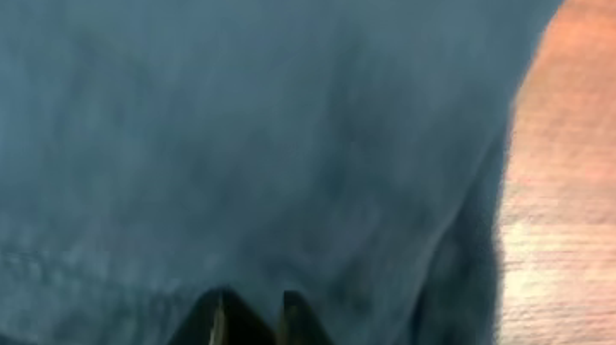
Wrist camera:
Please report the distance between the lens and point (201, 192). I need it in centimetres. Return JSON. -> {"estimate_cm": 12.7}
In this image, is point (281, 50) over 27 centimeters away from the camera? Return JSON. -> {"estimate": false}
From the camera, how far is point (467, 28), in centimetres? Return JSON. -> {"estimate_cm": 16.4}
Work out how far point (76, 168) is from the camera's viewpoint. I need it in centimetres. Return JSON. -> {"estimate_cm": 11.6}
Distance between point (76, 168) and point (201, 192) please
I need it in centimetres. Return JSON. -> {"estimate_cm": 2.8}
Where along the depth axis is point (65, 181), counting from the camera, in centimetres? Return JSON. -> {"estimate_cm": 11.5}
